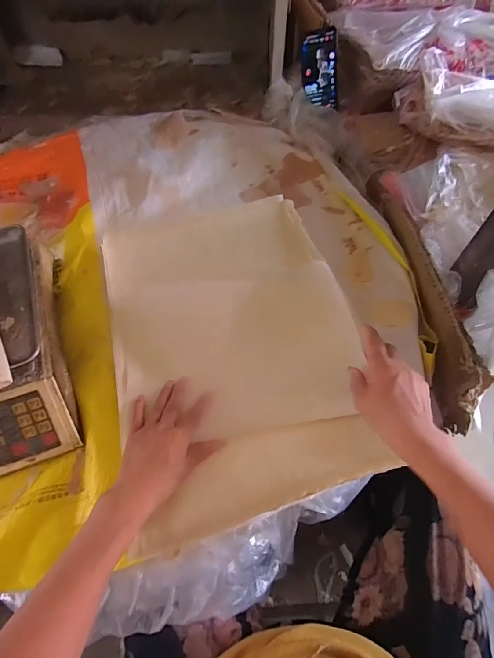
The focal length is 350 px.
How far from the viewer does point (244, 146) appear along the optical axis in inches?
29.88

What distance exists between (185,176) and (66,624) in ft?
2.225

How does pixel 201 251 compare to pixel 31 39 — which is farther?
pixel 31 39

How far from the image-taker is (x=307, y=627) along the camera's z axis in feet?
1.296

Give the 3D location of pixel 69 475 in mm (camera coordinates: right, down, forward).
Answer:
(-220, 182, 432)

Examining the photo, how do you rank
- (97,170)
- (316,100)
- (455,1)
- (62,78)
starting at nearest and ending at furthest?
(97,170) < (316,100) < (455,1) < (62,78)

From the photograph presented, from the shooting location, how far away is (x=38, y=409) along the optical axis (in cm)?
42.1

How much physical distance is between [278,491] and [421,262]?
0.386 m

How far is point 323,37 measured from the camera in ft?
2.346

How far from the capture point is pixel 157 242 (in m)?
0.604

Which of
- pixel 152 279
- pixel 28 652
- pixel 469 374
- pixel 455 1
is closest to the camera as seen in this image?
pixel 28 652

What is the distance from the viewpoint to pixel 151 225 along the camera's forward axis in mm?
623

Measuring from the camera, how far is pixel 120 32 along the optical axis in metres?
1.020

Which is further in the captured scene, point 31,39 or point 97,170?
point 31,39

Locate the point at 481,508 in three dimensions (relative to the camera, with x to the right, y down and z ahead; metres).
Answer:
(0.201, 0.154, 0.299)

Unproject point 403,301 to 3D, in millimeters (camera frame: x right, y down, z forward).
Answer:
(241, -42, 539)

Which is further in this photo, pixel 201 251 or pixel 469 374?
pixel 201 251

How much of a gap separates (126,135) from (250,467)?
73.0 centimetres

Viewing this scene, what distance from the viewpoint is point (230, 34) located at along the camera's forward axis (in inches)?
40.16

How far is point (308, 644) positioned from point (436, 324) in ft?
1.382

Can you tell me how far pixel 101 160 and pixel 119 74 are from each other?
1.638 feet

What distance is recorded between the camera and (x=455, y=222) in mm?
539

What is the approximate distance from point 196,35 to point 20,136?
599mm
